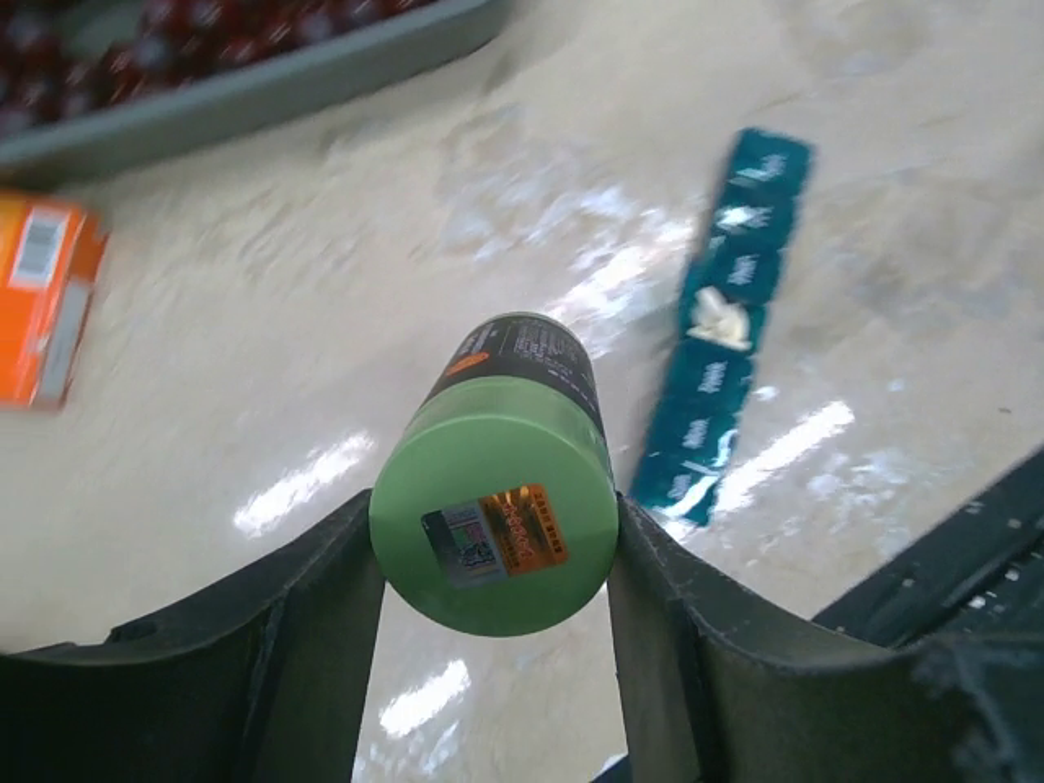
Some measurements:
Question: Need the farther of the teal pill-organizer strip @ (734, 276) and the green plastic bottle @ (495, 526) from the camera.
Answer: It's the teal pill-organizer strip.

